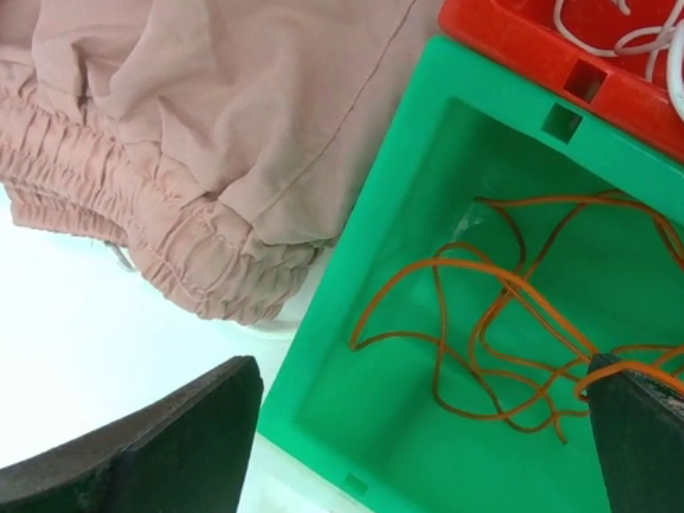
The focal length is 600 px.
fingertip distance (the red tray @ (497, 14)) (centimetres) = 8.2
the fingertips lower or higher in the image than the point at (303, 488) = higher
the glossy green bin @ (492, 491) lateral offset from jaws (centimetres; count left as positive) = -2.0
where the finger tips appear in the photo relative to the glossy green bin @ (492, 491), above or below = above
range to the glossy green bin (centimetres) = 17.7
